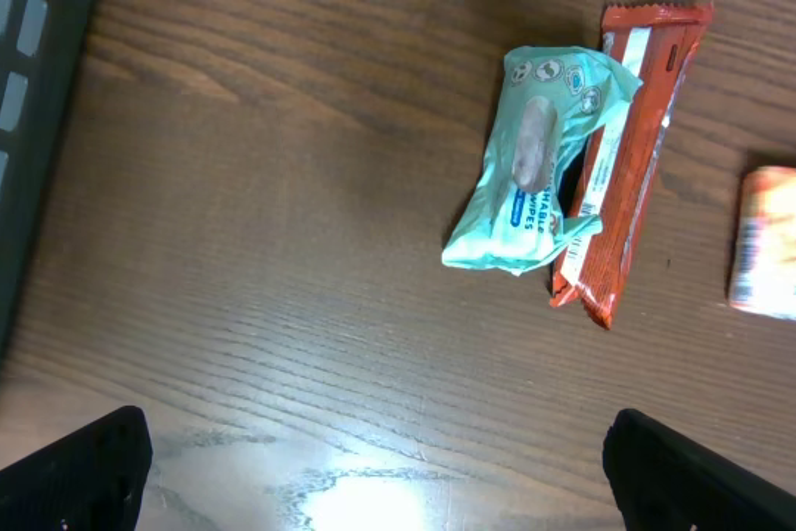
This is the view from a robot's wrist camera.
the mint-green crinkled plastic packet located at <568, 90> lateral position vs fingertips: 9.0cm to the right
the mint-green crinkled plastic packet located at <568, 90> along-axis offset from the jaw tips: 16.4cm
